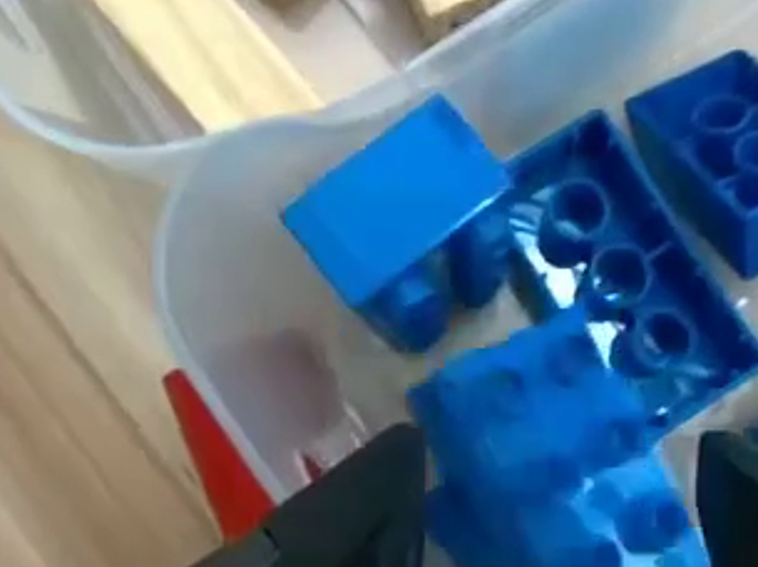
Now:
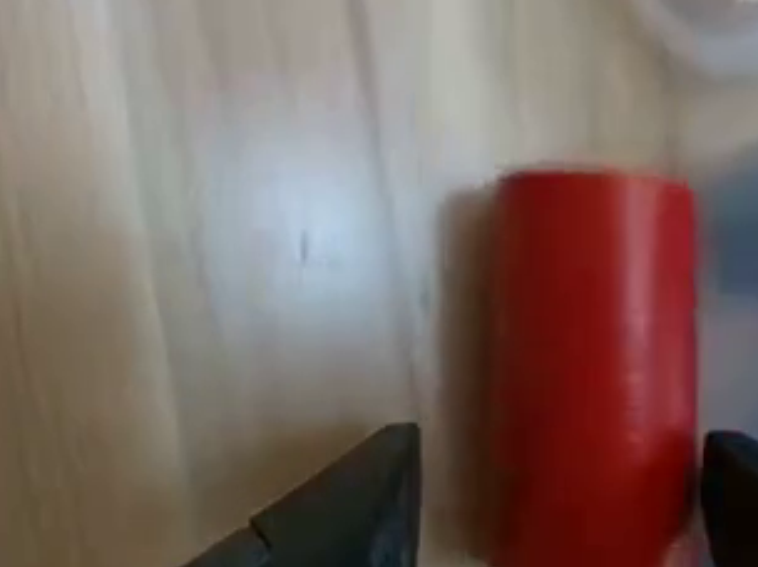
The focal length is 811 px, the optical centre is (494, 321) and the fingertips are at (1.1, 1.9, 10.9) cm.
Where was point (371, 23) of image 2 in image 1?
[72, 337]
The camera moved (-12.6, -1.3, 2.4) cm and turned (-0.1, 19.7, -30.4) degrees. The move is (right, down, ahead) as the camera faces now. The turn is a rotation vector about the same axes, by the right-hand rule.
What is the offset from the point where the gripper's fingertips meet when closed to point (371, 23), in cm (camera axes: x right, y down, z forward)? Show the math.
Same point in image 1: (72, 337)
Lens distortion: small
Corrected for the turn = (72, 337) rotated by (0.1, -19.7, 30.4) degrees = (-293, -26)
Disparity in x = -293 − 371 = -664 px
Pixels from centre = -293 − 494 = -787 px
Depth = (focal length × move right − pixels from centre × move ahead) / disparity = (811 × (-12.6) − (-787) × 2.4) / (-664) = (-10218.6 − (-1888.8)) / (-664) = -8329.8 / (-664) = 12.5 cm
Right of the camera = (x − centre x) × depth / focal length = (371 − 494) × 12.5 / 811 = -1.9 cm
Down from the camera = (y − centre y) × depth / focal length = (23 − 321) × 12.5 / 811 = -4.6 cm
From the fingertips = (right, down, depth) − fingertips = (-1.9, -4.6, 12.5) − (1.1, 1.9, 10.9) = (-3.0, -6.5, 1.6) cm
Between the fingers? no
